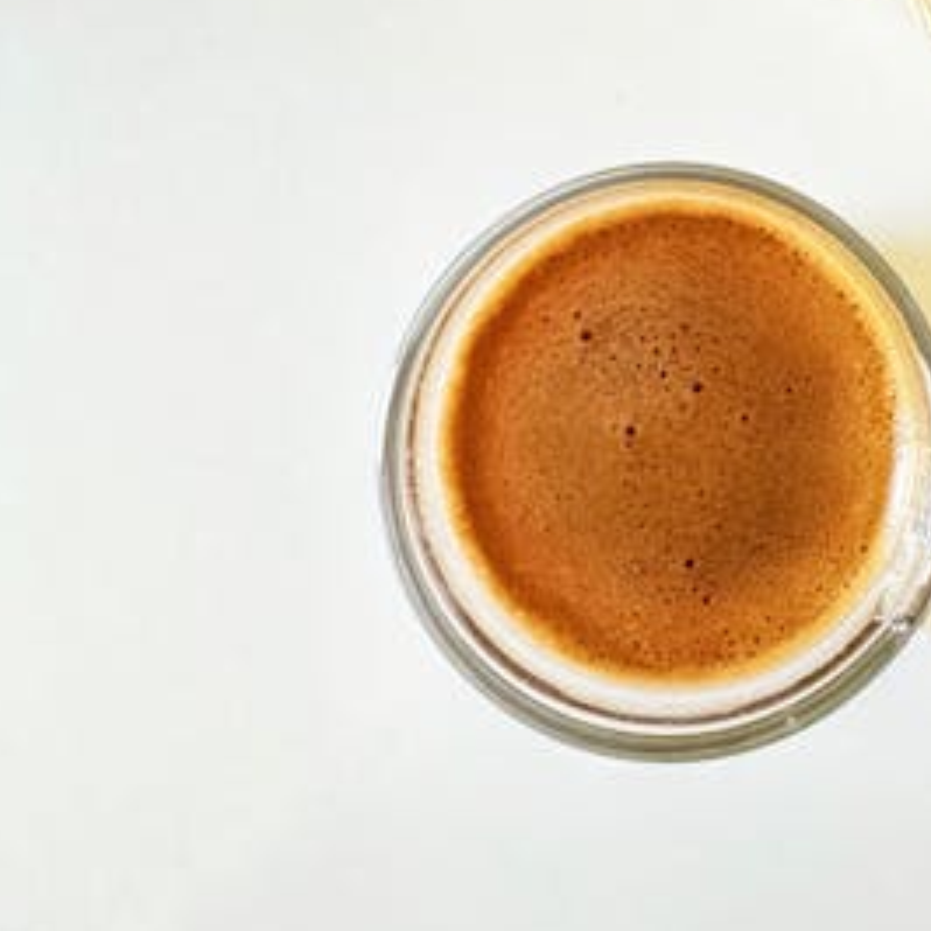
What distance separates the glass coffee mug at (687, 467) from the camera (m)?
0.502

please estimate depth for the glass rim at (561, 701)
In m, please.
0.489

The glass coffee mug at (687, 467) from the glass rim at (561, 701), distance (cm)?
3.5

